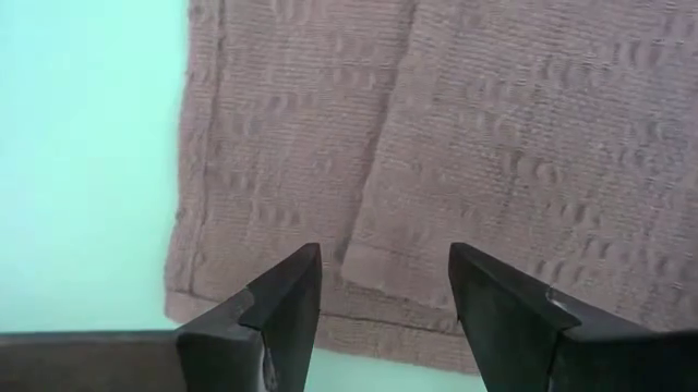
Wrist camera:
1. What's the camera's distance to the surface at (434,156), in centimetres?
approximately 12.8 cm
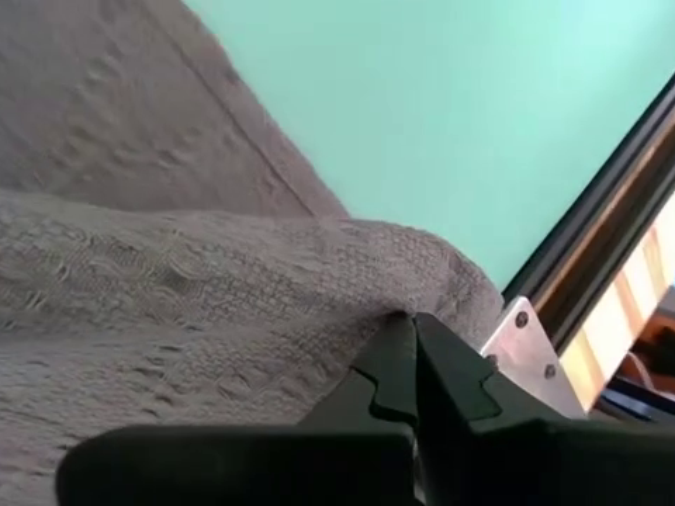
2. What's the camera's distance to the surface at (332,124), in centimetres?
approximately 19.6 cm
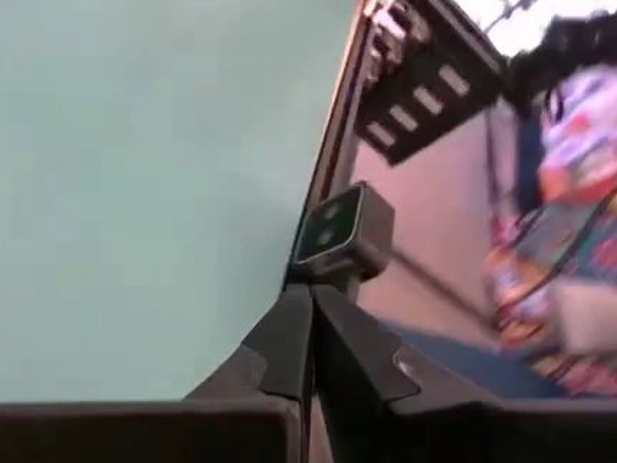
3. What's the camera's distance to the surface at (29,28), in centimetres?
approximately 22.9 cm
